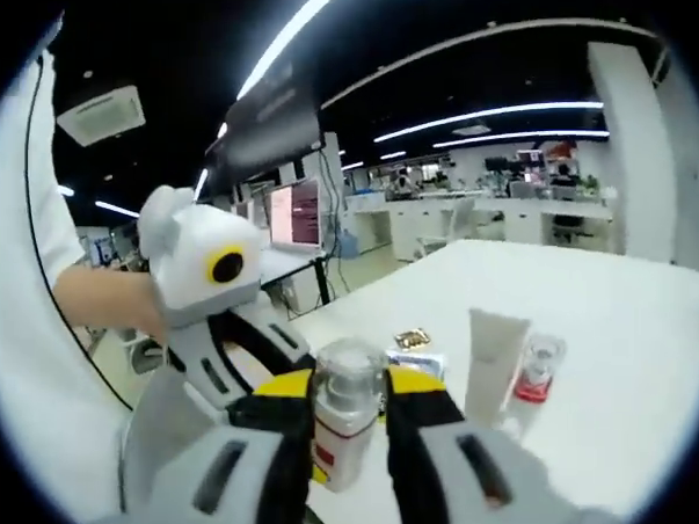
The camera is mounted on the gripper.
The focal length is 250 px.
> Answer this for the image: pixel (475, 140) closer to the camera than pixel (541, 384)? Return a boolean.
False
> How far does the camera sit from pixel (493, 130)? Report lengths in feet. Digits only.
14
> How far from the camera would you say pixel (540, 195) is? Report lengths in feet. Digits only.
10
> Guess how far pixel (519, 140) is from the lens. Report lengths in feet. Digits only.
13
